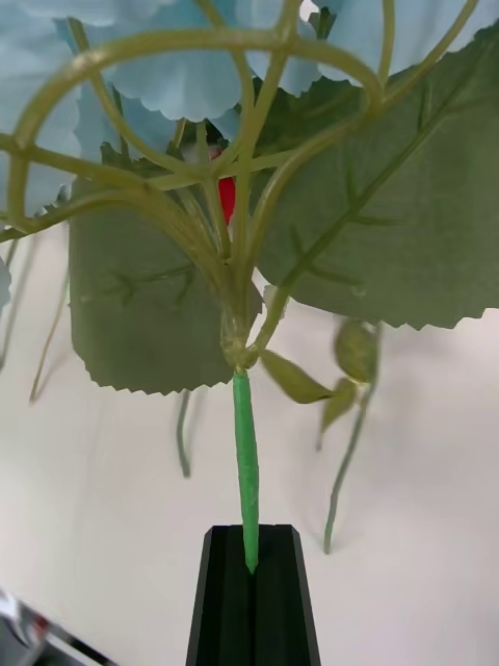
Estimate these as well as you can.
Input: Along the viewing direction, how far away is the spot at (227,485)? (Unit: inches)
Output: Depth: 15.7 inches.
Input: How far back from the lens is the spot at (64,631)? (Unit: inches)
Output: Maybe 19.0 inches.
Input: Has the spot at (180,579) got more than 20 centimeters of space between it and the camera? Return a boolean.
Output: true
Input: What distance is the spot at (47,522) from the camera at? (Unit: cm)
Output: Approximately 47.7 centimeters.
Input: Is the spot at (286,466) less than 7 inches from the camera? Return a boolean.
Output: false
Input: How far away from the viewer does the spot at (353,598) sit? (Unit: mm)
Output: It's roughly 364 millimeters from the lens.
